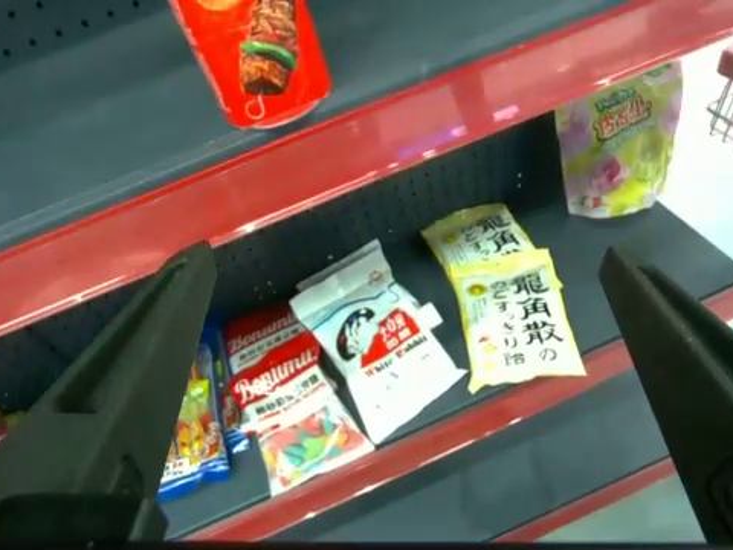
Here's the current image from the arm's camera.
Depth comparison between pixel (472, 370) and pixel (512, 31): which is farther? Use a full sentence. Depth comparison of pixel (472, 370) and pixel (512, 31): the farther is pixel (472, 370).
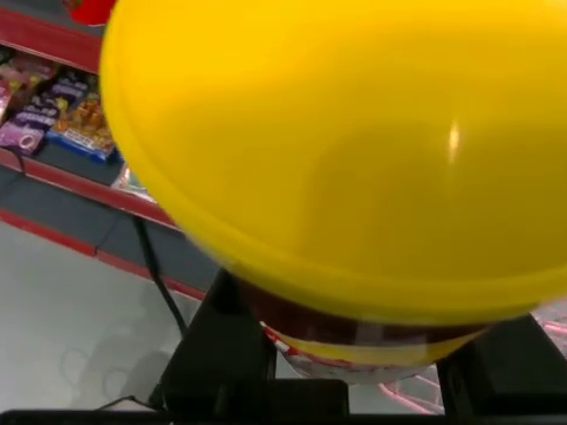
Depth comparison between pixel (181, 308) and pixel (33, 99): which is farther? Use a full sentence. Depth comparison of pixel (181, 308) and pixel (33, 99): the farther is pixel (181, 308).
